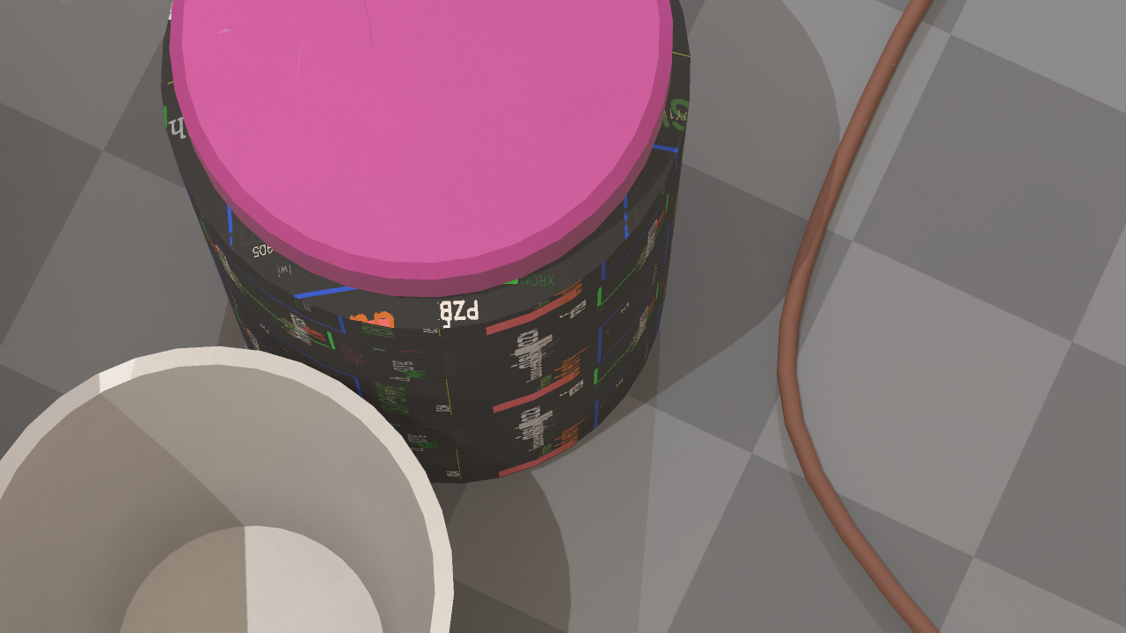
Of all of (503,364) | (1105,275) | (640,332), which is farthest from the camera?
(1105,275)

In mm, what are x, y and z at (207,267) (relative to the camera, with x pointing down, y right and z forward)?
(-9, -66, 678)

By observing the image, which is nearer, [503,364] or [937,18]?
[503,364]

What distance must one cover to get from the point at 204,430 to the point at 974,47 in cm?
17.2

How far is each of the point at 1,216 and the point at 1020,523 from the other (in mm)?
197

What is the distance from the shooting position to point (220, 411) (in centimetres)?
60.5

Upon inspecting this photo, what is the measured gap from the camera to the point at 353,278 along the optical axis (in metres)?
0.53

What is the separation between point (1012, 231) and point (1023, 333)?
0.02 meters

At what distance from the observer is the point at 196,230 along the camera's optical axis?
68.0cm

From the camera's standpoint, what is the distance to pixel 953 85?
687 millimetres

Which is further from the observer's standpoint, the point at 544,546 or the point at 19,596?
the point at 544,546

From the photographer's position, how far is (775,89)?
2.252ft

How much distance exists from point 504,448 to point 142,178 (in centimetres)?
9.5

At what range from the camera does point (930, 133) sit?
0.68m

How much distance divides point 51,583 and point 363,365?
0.261 ft

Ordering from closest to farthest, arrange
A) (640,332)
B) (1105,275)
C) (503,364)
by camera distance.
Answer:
1. (503,364)
2. (640,332)
3. (1105,275)

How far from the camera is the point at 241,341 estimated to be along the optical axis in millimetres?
675

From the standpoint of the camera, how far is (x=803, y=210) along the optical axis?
0.68 metres

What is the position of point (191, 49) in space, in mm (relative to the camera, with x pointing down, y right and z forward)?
(-39, -54, 529)

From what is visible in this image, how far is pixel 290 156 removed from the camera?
52.5 cm

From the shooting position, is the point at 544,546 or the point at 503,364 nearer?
the point at 503,364

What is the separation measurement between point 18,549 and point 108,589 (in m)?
0.05

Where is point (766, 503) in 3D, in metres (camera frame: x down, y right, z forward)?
(0.034, 0.037, 0.669)
